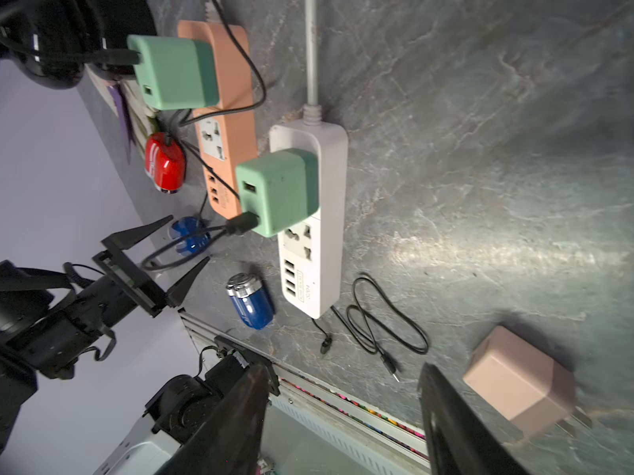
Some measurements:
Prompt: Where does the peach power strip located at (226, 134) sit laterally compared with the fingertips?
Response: 9.9 centimeters to the left, approximately.

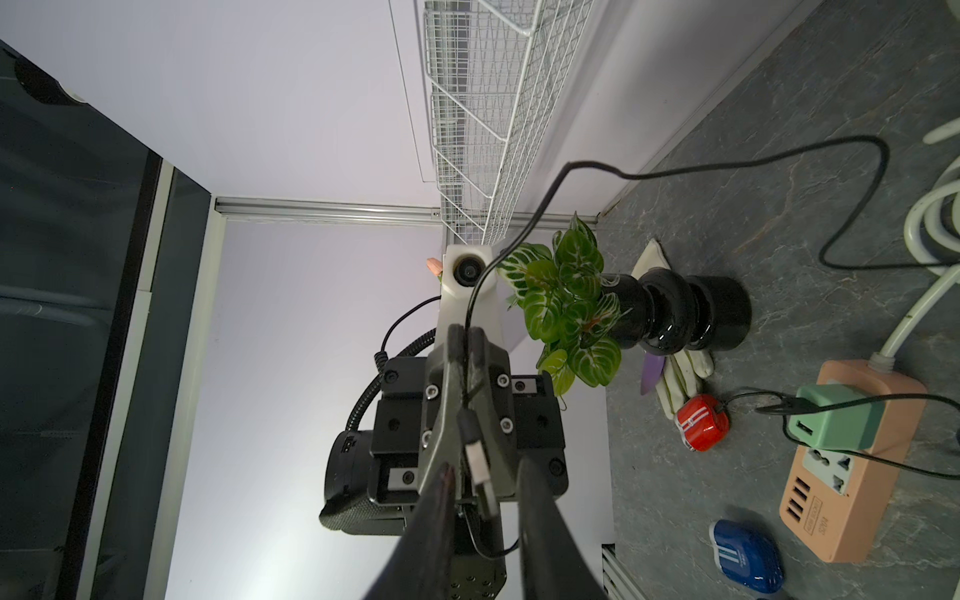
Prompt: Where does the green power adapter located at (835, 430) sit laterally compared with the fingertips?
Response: 25.7 centimeters to the right, approximately.

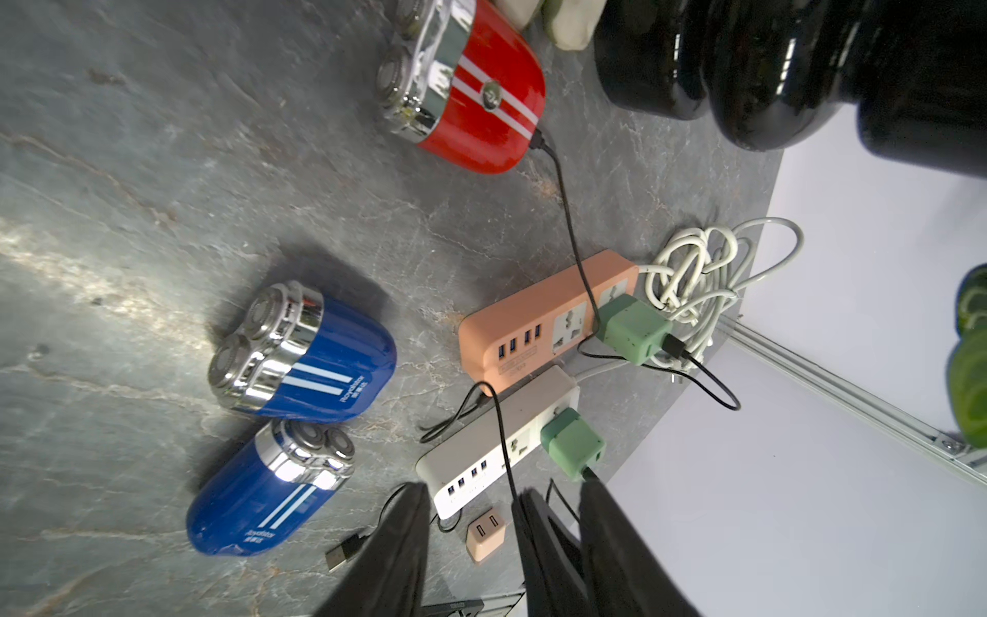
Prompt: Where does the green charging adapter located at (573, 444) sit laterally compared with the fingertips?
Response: 6.8 centimeters to the right, approximately.

